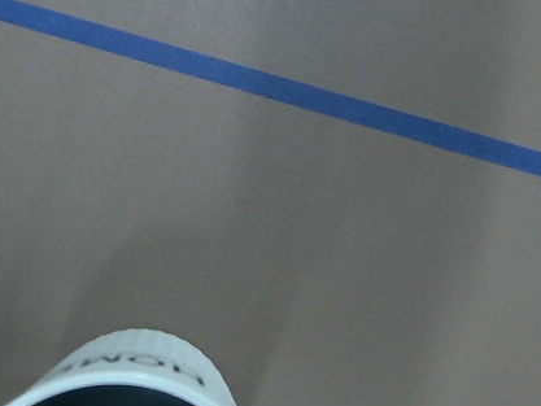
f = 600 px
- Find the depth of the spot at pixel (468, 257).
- 25.4cm
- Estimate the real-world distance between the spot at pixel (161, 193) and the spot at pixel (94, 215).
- 2.8cm
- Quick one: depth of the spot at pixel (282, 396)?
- 24.0cm
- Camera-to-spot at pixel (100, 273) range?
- 23.3cm
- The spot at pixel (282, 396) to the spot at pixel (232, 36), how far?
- 14.7cm
